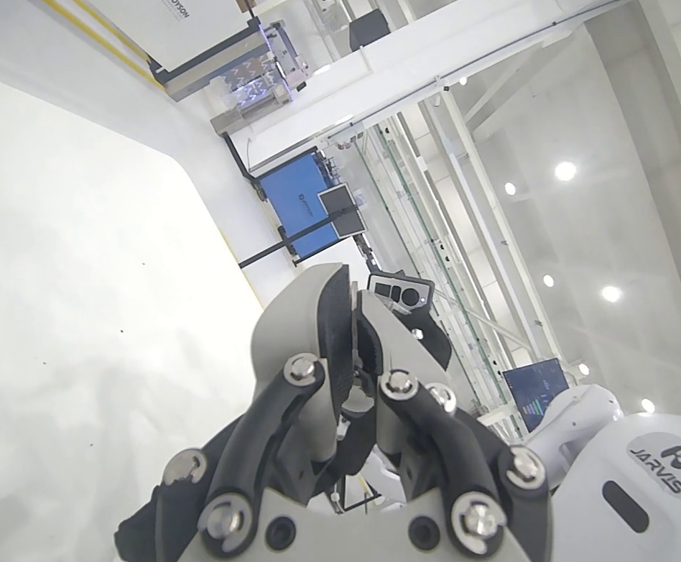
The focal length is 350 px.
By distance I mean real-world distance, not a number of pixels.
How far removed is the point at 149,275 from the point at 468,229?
5781mm

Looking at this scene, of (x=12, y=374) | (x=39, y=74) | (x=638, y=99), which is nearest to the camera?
(x=12, y=374)

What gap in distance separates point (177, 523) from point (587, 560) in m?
0.47

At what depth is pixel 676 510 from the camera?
28.2cm

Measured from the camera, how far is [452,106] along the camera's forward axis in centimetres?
462.7

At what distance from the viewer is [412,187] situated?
5617mm

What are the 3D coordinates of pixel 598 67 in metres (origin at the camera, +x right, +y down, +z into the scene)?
(2.875, -2.395, 3.603)

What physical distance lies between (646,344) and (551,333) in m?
1.18

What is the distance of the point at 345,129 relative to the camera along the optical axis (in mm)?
4285

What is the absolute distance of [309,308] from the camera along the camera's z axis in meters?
0.11

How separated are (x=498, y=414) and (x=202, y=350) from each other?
5.61 metres

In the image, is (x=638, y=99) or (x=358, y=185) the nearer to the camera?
(x=638, y=99)

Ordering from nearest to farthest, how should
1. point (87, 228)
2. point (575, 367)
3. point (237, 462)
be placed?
point (237, 462) < point (87, 228) < point (575, 367)

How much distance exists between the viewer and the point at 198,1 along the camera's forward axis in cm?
251.7

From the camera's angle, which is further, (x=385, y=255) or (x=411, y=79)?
(x=385, y=255)

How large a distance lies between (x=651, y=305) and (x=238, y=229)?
5.07 m

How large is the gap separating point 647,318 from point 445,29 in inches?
171.82

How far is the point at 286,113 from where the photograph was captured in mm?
4206

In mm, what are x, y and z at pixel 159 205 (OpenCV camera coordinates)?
(-300, -126, 574)

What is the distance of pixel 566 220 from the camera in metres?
4.53

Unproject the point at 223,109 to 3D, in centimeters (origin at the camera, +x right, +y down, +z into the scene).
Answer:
(-141.7, -207.9, 418.7)

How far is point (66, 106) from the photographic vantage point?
175.8 centimetres

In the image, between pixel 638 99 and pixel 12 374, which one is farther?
pixel 638 99
